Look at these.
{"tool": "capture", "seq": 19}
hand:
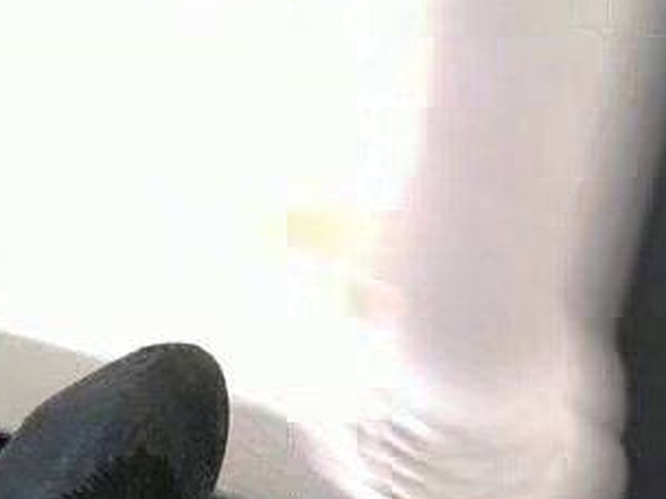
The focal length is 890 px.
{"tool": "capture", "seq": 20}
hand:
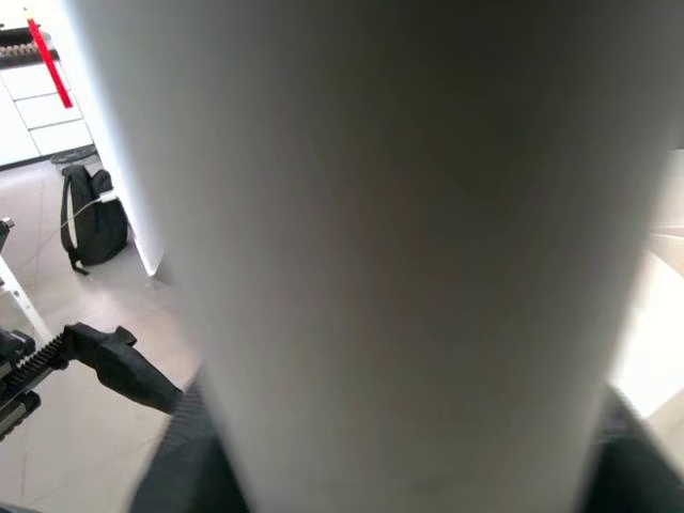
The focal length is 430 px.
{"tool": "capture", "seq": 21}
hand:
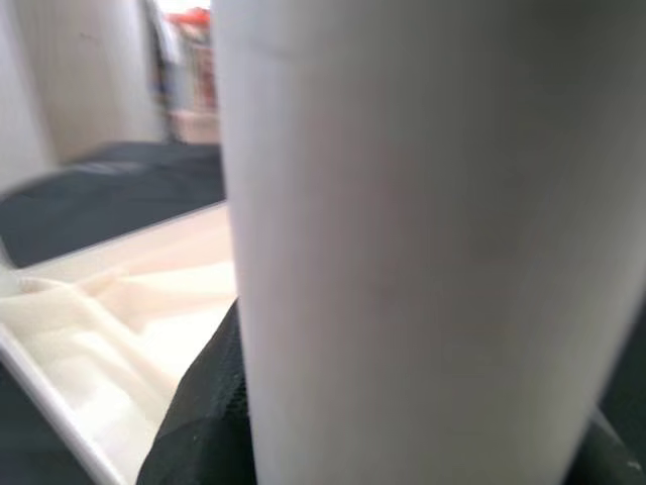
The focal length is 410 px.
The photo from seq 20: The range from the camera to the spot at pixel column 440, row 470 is 66mm.
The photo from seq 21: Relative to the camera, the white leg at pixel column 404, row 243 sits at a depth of 48mm.
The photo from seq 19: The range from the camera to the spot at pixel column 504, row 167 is 135mm.
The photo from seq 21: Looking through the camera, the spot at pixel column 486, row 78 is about 42mm away.
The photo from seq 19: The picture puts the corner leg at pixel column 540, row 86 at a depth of 125mm.
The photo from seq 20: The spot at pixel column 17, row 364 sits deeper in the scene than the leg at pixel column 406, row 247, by 191mm.
